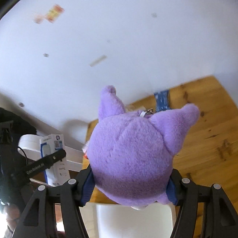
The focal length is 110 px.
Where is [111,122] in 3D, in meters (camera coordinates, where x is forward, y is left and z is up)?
(0.088, 0.006, -0.003)

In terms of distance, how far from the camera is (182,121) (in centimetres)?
7.8

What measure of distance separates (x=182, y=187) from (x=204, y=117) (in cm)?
30.1

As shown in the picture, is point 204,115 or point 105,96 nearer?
point 105,96

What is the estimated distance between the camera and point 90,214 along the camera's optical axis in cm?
31.1

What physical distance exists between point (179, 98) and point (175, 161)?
21.8 centimetres

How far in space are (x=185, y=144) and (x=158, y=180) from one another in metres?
0.259

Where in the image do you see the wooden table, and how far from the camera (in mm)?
(219, 150), 202 mm

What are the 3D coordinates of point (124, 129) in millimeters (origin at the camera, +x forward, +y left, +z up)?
(81, -4, -8)

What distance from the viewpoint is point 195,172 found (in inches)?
8.63

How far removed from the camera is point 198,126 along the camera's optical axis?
27.1 centimetres

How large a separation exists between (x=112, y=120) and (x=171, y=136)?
1.85 inches

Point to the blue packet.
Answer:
[161,100]

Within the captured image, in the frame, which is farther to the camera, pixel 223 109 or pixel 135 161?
pixel 223 109

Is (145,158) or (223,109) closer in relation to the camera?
(145,158)

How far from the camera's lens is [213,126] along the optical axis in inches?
9.39

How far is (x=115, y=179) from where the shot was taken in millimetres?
77

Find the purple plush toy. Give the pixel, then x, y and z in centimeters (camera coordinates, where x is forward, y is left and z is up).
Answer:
(133,157), at (7.4, -1.0, -2.6)

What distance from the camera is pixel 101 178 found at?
8.2 cm

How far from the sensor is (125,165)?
0.074m
